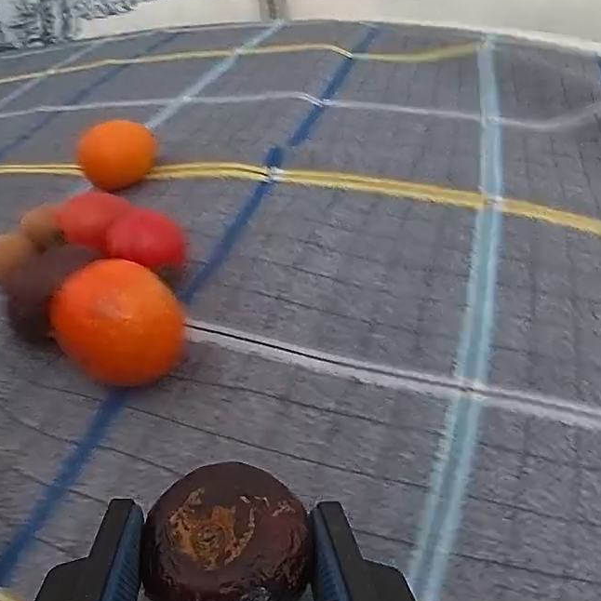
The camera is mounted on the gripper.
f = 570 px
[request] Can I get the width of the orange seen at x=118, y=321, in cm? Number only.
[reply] 4.1
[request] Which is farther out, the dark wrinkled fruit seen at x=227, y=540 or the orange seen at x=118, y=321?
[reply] orange
